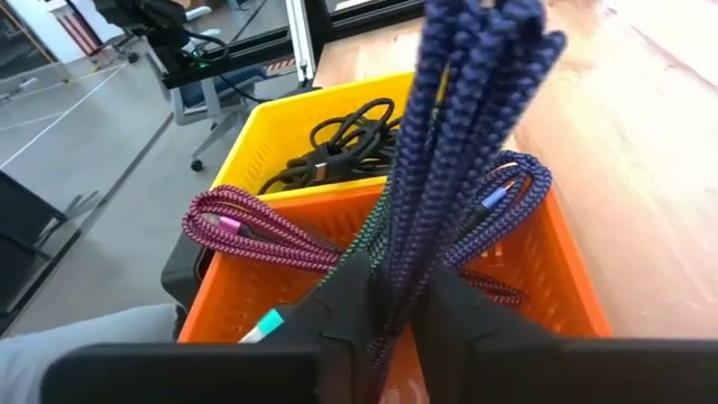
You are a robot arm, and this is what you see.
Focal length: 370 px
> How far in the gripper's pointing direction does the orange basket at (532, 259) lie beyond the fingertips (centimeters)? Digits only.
4.3
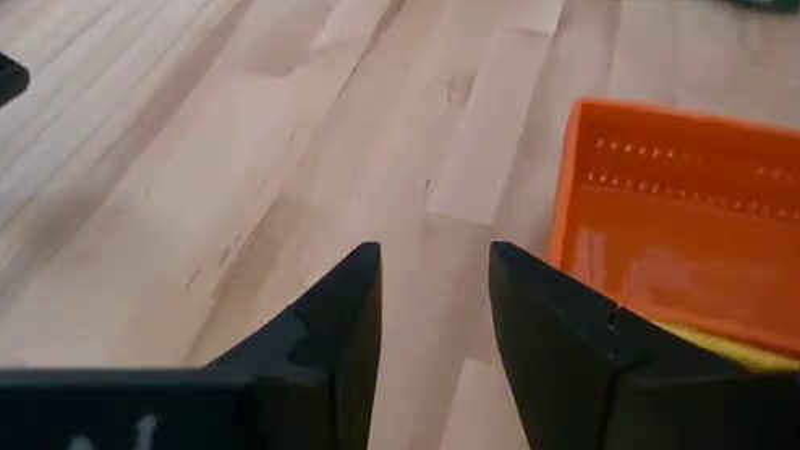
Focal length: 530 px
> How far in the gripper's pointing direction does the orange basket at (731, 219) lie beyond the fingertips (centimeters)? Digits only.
17.0
